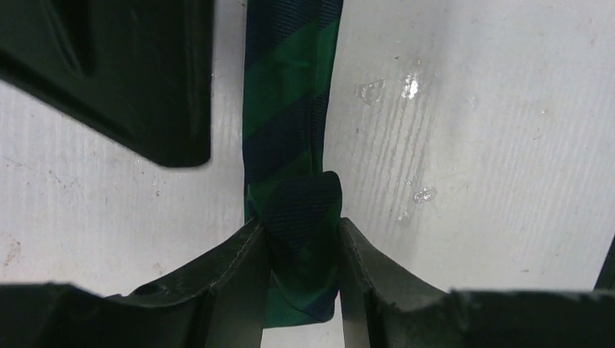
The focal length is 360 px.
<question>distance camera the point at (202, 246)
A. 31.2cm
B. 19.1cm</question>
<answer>B. 19.1cm</answer>
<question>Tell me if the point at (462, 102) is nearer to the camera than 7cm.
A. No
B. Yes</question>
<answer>A. No</answer>
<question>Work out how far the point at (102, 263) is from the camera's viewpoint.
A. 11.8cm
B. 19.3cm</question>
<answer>B. 19.3cm</answer>
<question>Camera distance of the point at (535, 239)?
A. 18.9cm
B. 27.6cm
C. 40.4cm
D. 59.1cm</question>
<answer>A. 18.9cm</answer>
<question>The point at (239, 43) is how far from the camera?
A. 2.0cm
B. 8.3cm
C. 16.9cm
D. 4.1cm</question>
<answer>C. 16.9cm</answer>
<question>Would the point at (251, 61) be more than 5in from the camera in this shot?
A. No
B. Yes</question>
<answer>B. Yes</answer>
